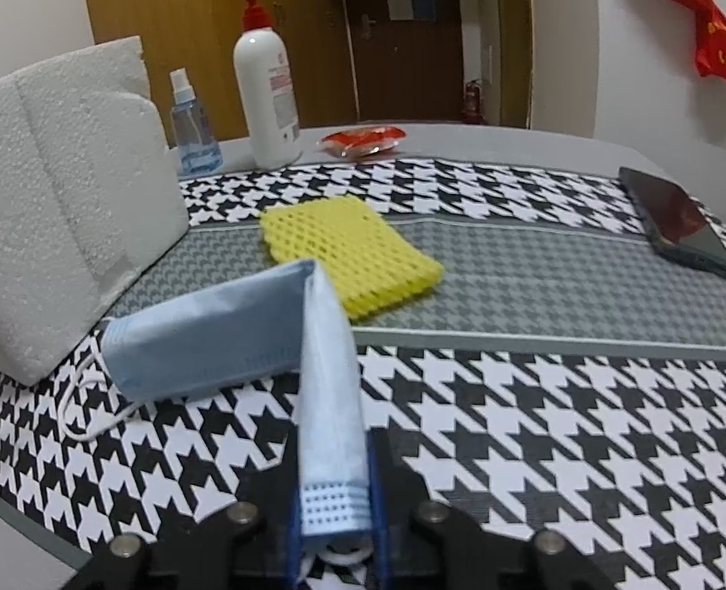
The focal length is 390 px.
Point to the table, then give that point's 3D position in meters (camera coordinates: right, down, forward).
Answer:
(555,147), at (0.227, -0.177, 0.393)

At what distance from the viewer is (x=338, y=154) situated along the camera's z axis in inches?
15.05

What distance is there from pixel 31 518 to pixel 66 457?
35 millimetres

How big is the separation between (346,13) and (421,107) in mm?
1198

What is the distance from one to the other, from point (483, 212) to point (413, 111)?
373.6 centimetres

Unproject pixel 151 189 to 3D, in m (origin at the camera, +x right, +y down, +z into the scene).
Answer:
(-0.142, -0.076, 0.231)

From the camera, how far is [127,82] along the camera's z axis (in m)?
0.191

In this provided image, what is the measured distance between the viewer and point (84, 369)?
0.168 meters

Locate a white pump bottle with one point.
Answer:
(267, 96)

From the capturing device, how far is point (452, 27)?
2919 mm

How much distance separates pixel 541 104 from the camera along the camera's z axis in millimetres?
1560

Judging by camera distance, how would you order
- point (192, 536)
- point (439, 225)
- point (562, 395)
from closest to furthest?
1. point (192, 536)
2. point (562, 395)
3. point (439, 225)

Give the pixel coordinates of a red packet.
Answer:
(363, 139)

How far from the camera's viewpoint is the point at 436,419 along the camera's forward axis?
0.443 ft

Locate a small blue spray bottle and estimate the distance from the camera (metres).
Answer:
[190,125], 0.376 metres

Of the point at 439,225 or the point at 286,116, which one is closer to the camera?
the point at 439,225

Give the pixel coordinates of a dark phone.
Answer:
(677, 220)

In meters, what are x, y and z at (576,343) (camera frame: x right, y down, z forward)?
(0.098, 0.020, 0.158)

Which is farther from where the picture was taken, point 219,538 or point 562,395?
point 562,395

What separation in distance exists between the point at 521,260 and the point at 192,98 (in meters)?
0.374

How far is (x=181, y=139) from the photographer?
1.259ft

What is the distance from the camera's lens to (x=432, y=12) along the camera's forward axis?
2855 millimetres
